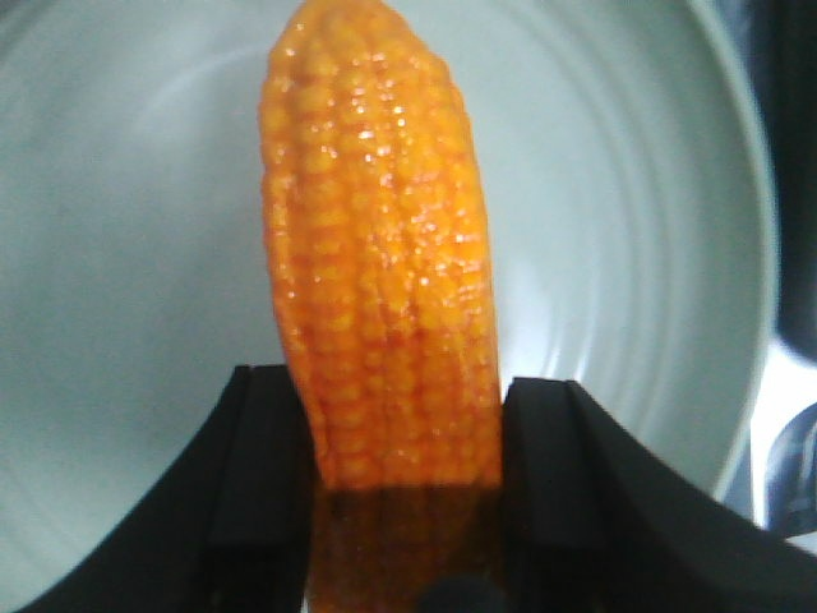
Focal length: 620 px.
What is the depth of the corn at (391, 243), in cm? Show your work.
Real size ≈ 3.4 cm
Opposite edges: (268, 253), (487, 236)
Apparent size = √((487 - 268)² + (253 - 236)²) = 220 px
Distance from the camera = focal length · real size / apparent size = 620 · 3.4 / 220 = 9.6 cm
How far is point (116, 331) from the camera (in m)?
0.141
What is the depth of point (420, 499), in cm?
9.7
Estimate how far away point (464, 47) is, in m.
0.145
